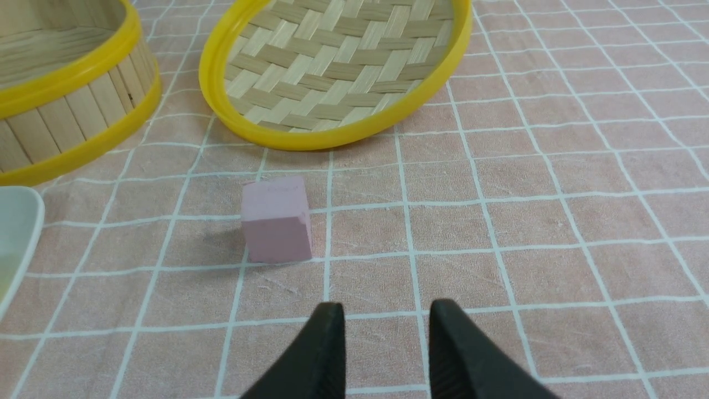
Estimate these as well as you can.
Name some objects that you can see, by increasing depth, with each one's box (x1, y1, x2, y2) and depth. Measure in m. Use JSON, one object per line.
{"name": "pink cube", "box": [241, 176, 312, 264], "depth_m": 0.260}
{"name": "white bowl", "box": [0, 186, 45, 320], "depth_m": 0.297}
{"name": "yellow rimmed woven basket", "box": [0, 0, 161, 186], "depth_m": 0.336}
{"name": "yellow rimmed woven basket", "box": [200, 0, 472, 150], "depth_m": 0.413}

